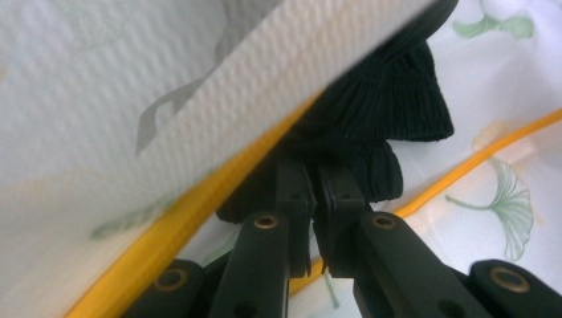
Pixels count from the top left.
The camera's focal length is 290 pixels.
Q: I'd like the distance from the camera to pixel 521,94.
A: 18.9 cm
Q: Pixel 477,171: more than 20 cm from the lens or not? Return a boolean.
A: False
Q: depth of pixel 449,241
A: 14.0 cm
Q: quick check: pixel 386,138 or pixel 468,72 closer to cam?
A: Pixel 386,138
